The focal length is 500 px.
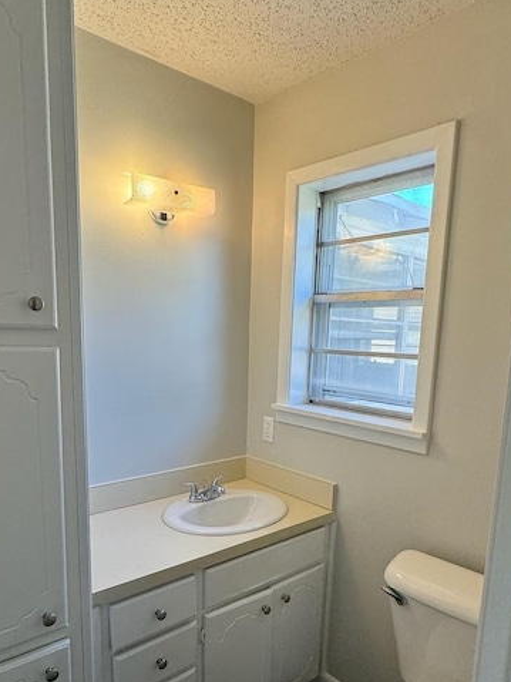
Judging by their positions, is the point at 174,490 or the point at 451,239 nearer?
the point at 451,239

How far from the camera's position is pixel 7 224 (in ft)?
3.58

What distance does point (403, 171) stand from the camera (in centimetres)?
192

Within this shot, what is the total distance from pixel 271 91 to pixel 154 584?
1.92 meters

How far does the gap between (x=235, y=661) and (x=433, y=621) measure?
709 mm

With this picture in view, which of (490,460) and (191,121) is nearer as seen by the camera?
(490,460)

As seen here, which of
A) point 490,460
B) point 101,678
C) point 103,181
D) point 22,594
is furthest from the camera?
point 103,181

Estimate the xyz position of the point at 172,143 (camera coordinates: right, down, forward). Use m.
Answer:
(-0.31, -0.73, 2.05)

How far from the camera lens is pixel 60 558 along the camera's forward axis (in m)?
1.14

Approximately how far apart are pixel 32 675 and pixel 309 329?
62.8 inches

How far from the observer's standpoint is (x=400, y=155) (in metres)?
1.78

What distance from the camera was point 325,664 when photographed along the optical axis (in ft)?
6.34

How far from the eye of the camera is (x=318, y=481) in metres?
1.99

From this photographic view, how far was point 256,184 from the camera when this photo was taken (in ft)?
7.59

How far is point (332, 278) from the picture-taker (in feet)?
7.20

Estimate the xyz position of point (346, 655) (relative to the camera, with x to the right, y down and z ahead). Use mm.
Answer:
(375, 1291, 1864)

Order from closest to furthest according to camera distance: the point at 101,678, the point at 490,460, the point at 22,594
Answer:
the point at 22,594 → the point at 101,678 → the point at 490,460

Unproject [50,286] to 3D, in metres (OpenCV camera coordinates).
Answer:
(-0.46, -0.11, 1.15)

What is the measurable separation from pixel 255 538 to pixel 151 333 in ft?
2.90

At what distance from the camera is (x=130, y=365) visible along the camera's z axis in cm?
193

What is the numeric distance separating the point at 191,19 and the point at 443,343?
130 centimetres

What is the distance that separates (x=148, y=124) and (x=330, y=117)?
0.67 meters

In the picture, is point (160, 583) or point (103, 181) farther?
point (103, 181)
